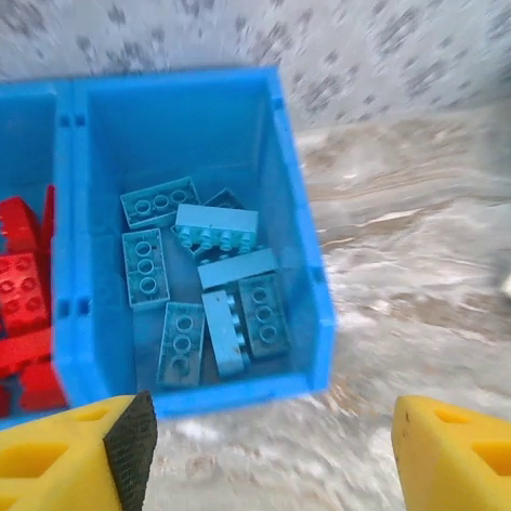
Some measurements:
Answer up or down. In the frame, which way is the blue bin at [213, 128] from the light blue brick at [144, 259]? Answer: up
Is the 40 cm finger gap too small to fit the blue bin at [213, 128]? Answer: no
